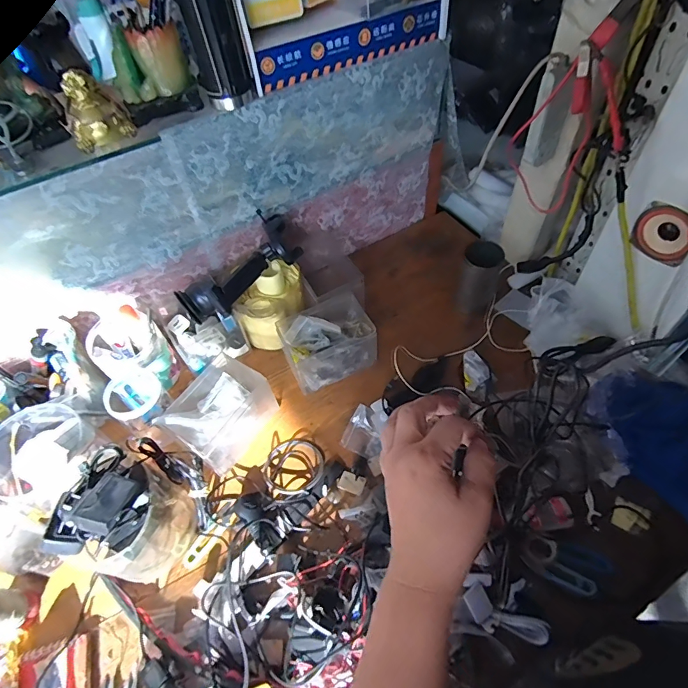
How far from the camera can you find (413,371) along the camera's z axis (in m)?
0.685

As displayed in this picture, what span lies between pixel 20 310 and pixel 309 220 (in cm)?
45.6

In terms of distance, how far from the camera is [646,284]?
0.596 meters

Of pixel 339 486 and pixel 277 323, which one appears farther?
pixel 277 323

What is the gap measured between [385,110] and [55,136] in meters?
0.474

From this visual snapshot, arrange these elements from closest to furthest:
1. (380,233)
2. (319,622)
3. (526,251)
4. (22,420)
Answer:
(319,622) → (22,420) → (526,251) → (380,233)

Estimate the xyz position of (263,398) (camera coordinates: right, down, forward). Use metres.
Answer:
(-0.125, 0.085, 0.660)

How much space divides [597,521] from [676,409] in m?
0.178

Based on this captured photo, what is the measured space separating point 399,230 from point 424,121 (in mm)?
217

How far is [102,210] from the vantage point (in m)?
0.559

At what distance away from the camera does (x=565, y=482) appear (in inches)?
22.03

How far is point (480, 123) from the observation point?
43.51 inches

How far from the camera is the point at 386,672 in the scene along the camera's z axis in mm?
232

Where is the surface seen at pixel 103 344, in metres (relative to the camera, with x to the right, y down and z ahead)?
(-0.367, 0.000, 0.647)

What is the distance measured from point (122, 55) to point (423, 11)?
42.4cm

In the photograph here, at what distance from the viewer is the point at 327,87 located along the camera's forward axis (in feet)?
2.007

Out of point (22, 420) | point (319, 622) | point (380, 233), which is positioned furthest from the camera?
point (380, 233)

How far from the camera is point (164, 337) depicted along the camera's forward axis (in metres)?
0.687

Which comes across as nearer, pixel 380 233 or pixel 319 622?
pixel 319 622

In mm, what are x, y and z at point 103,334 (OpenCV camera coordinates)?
(-367, -14, 648)

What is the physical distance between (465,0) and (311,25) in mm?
1350

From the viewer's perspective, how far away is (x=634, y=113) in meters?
0.521

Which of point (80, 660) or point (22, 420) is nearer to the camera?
point (80, 660)
